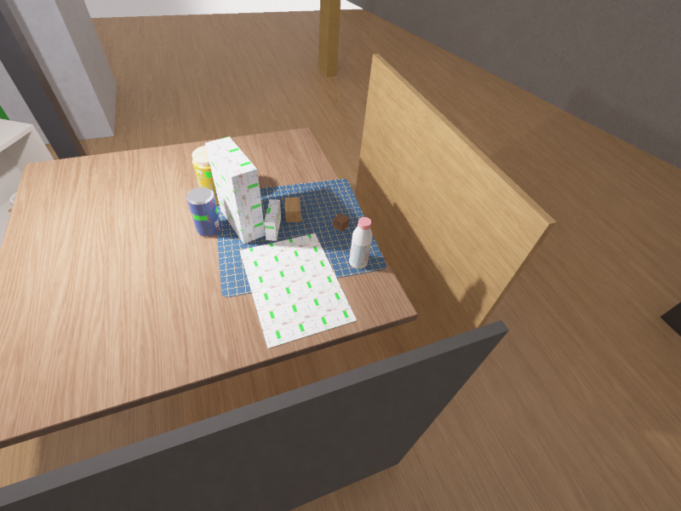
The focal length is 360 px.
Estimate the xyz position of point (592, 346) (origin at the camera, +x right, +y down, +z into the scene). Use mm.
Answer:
(1174, 423, 1698)

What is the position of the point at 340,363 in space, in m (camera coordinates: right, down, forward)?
(0.002, 0.460, 1.556)

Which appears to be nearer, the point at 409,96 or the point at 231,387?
the point at 409,96

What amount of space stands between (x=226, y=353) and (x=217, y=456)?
0.259m

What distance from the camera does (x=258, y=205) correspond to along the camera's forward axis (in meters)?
0.916

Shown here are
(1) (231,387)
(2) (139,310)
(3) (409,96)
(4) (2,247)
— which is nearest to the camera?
(2) (139,310)

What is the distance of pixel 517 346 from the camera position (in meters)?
1.671

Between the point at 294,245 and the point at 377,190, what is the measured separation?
63.9cm

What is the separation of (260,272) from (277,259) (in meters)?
0.060

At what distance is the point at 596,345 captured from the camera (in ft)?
5.586

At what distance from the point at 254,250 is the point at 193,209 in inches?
7.09

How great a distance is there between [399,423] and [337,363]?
751 millimetres

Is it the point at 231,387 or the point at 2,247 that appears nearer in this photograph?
the point at 2,247

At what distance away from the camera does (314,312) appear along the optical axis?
852 mm

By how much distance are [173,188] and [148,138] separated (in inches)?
70.06

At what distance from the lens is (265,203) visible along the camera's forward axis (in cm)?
108.9

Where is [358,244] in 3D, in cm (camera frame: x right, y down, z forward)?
(4.4, -2.8, 88.1)

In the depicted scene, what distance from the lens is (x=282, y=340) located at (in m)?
0.800

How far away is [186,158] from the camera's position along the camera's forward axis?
1211 millimetres

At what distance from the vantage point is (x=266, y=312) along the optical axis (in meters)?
0.842

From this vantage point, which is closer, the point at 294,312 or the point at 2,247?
the point at 294,312

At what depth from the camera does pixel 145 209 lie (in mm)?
1042

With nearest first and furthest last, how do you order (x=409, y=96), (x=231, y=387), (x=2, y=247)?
(x=2, y=247), (x=409, y=96), (x=231, y=387)
